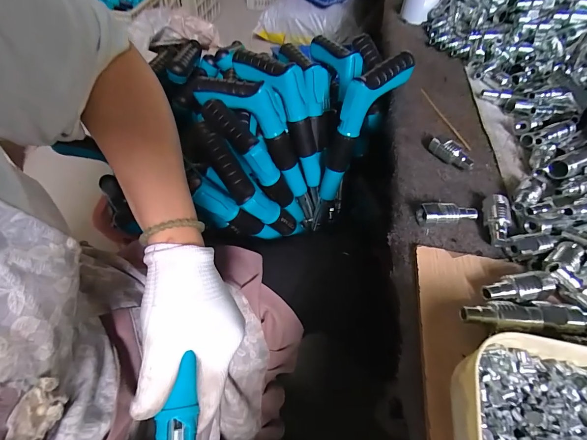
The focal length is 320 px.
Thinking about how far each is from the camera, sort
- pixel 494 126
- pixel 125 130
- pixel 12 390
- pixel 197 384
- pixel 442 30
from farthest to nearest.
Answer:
pixel 442 30 → pixel 494 126 → pixel 125 130 → pixel 197 384 → pixel 12 390

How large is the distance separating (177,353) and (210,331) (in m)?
0.027

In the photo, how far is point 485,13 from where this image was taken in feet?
1.776

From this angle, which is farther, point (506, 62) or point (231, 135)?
point (506, 62)

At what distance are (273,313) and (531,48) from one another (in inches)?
21.48

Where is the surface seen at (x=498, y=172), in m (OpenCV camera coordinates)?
(0.232, -0.054, 0.357)

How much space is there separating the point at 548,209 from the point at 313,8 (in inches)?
66.35

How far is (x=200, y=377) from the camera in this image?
0.239 meters

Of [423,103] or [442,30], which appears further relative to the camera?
[442,30]

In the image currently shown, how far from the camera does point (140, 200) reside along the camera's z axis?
0.262 m

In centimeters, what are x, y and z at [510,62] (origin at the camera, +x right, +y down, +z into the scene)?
(33.3, -24.3, 48.6)

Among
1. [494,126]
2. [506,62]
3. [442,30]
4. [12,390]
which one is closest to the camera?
[12,390]

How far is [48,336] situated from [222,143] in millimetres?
284

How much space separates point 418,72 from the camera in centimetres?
47.7

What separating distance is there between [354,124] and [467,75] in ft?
0.692

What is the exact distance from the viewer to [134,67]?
0.884ft

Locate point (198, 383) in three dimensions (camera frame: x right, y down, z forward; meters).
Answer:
(-0.072, 0.124, 0.239)

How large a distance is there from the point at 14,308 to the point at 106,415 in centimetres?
12.8

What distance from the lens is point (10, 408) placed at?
16.3 cm

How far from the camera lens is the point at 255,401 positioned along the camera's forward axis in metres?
0.452

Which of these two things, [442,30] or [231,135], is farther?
[442,30]

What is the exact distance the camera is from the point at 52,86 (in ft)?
0.731

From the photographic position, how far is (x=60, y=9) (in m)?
0.221
